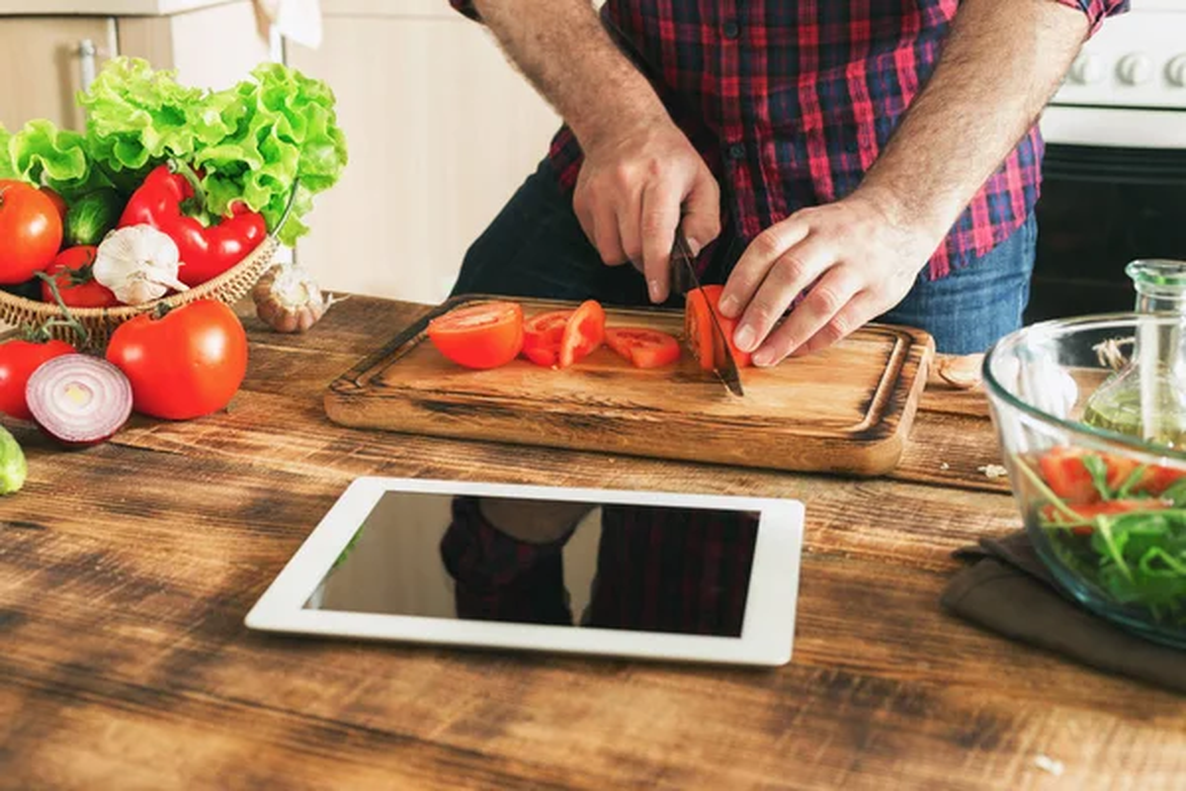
Quick one: depth of the green lettuce at column 273, row 147?
A. 2.1 feet B. 4.2 feet
B. 4.2 feet
What's the straight distance from point column 1060, row 635 over to the knife at column 718, row 335?
A. 0.1 feet B. 0.5 feet C. 0.2 feet D. 1.1 feet
D. 1.1 feet
Compute the depth of the red bell pepper at column 188, row 224 in camera coordinates.
A. 11.2 feet B. 4.1 feet C. 6.8 feet
B. 4.1 feet
